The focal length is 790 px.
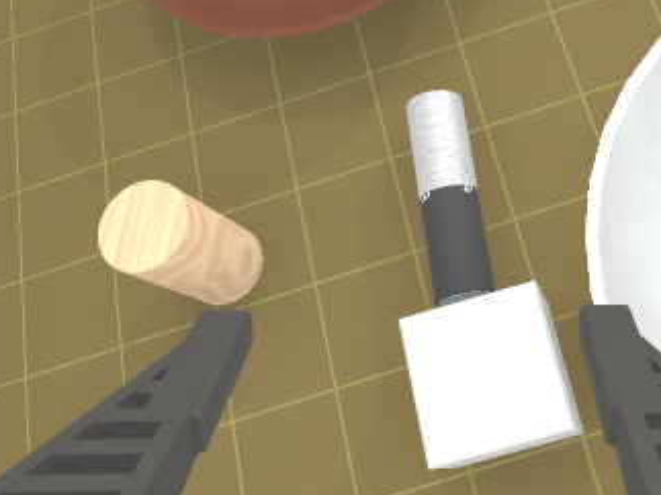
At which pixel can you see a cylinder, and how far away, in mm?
[179,244], 224 mm

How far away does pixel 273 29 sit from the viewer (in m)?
0.260

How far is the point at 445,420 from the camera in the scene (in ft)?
0.656

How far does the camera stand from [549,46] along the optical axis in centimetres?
25.3

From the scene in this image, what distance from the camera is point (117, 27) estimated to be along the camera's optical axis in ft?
1.034

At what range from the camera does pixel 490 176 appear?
0.249m

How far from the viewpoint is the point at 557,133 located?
0.245m

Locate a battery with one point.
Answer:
(449,199)

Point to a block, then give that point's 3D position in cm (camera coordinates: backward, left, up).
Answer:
(488, 377), at (-19.8, -3.9, -3.2)
